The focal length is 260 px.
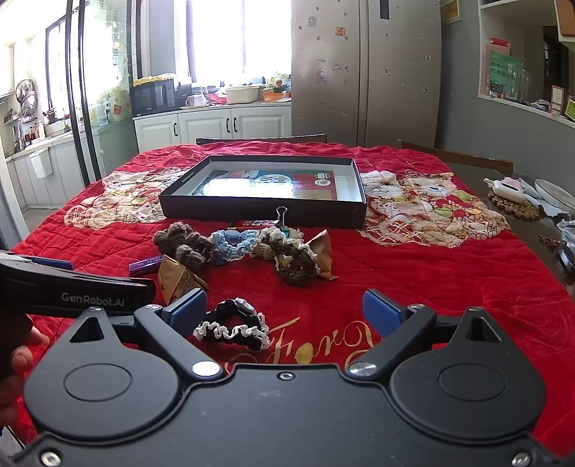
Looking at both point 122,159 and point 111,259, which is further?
point 122,159

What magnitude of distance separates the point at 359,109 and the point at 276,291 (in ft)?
4.75

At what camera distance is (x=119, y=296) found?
0.13 m

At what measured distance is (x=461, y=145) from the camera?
123.4 centimetres

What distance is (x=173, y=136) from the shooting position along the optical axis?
197.8cm

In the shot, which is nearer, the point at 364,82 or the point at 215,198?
the point at 215,198

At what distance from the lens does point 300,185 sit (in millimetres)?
499

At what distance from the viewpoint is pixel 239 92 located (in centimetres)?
185.9

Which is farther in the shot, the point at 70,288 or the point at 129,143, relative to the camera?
the point at 129,143

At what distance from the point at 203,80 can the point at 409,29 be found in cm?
180.0

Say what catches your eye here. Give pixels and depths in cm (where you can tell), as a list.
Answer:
- woven coaster [518,208]
- black-and-white scrunchie [234,329]
- shallow black box [266,212]: 38.4 cm

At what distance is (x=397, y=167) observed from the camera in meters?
0.60

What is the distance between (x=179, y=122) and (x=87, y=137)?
770 mm

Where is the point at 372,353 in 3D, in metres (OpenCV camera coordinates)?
(0.023, 0.033, 0.062)

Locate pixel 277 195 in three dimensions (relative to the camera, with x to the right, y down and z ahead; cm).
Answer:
(-1.4, -5.2, 46.5)

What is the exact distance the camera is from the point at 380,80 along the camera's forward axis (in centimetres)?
132.7

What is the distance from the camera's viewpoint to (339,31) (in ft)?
3.94

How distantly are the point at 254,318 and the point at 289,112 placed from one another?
6.031 feet
